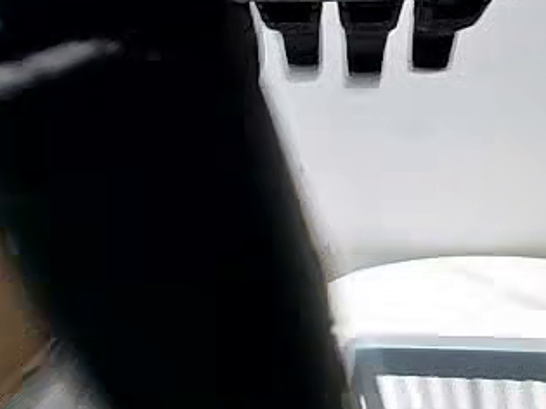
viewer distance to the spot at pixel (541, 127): 0.60 m
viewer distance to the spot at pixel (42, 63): 0.05 m
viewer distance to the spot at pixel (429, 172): 0.68 m
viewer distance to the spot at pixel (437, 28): 0.14 m
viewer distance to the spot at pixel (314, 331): 0.07 m
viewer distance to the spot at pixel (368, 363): 0.33 m
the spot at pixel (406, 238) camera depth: 0.73 m
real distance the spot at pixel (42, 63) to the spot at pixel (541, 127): 0.66 m
